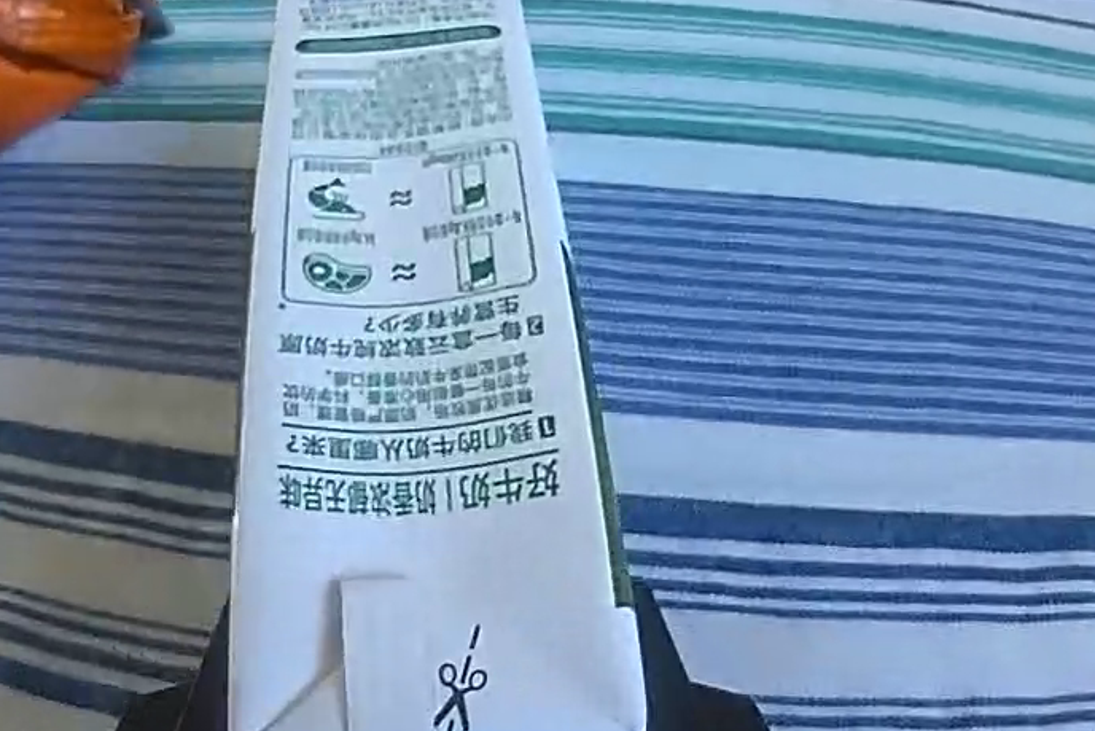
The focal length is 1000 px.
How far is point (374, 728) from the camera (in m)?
0.092
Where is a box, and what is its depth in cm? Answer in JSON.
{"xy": [428, 588], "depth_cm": 10.0}
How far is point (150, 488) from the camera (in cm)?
15.7
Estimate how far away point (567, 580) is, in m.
0.097
